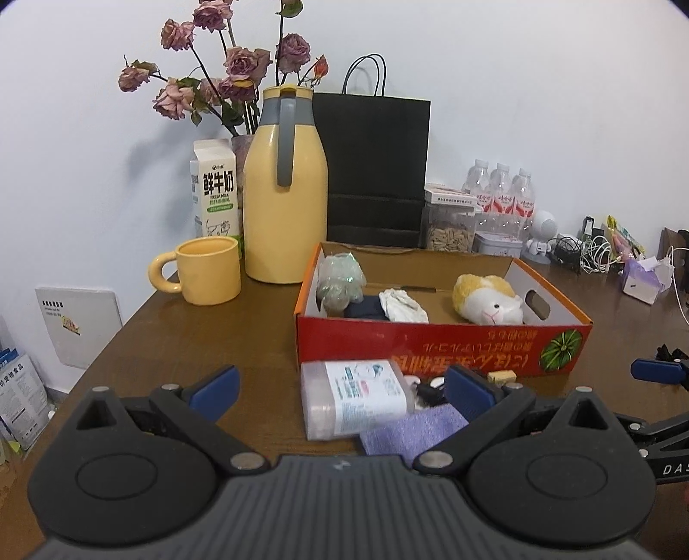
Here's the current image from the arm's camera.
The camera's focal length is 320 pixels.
Question: If the camera photo were rotated 180 degrees, which side of the yellow jug would the plush toy appear on: right or left?
Answer: Left.

Question: Does the right side of the frame lie nearer to the plush toy than the left side does?
Answer: Yes.

Question: Which way should I slide the picture under the crop box to centre the yellow mug, right or left?
Answer: Right.

Question: In an unaltered print of this photo, which half, right or left, should you tell a friend to check for the part of the white milk carton near <214, 164>?
Answer: Left.

